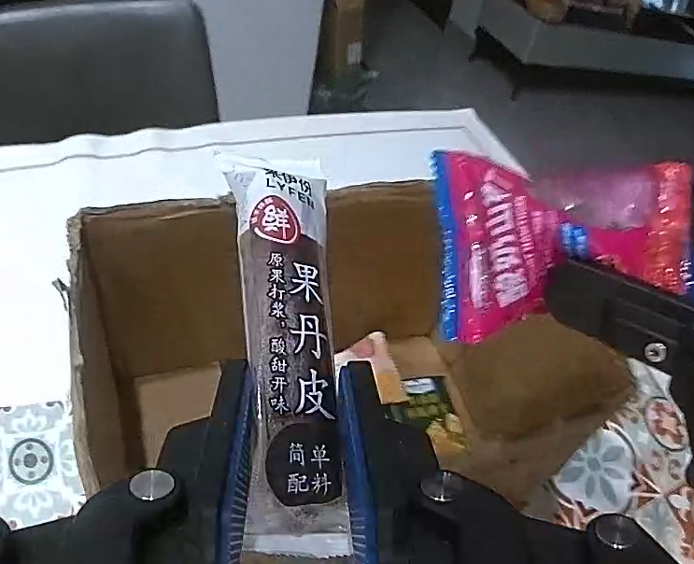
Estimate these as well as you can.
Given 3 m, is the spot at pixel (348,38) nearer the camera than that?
yes
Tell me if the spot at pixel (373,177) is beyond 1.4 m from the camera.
no
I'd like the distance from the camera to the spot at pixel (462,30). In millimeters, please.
2519 mm
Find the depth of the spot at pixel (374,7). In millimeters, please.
2696 mm
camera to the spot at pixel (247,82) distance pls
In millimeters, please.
1375 mm
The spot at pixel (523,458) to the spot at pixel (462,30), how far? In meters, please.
2.660 m
